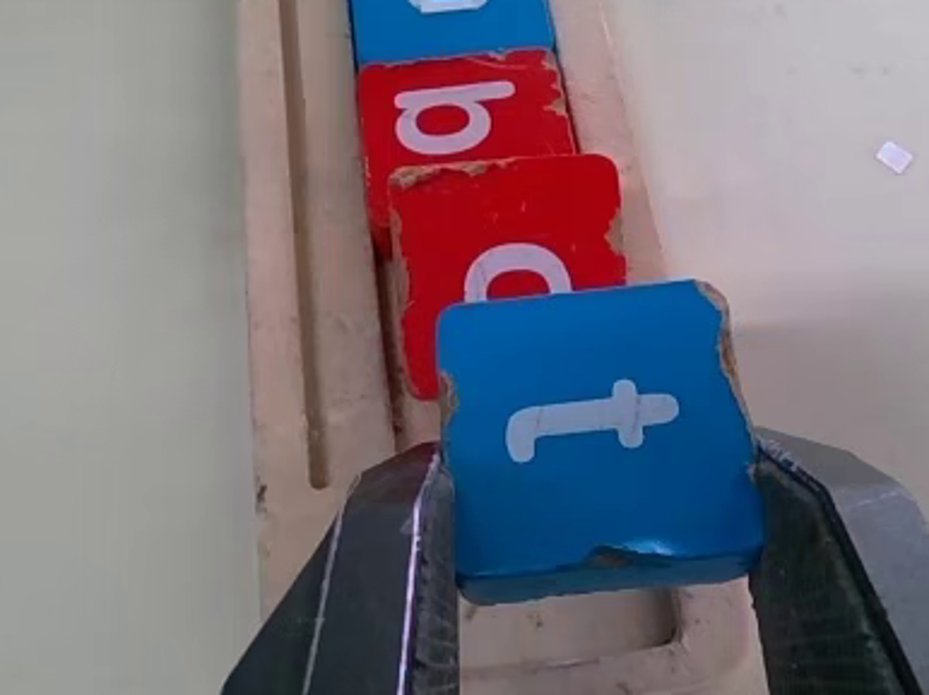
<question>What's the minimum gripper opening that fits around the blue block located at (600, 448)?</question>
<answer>It measures about 3.0 centimetres.</answer>
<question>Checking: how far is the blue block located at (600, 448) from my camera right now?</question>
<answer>It's 9.4 centimetres away.</answer>
